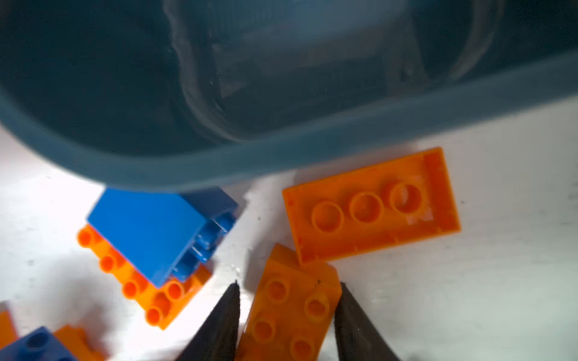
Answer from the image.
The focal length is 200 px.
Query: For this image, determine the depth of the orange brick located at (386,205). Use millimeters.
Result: 82 mm
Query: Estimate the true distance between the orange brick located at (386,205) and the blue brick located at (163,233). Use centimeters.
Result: 8.6 cm
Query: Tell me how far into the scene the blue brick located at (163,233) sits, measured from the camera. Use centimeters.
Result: 7.3 cm
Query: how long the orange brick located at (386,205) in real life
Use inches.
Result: 2.5 in
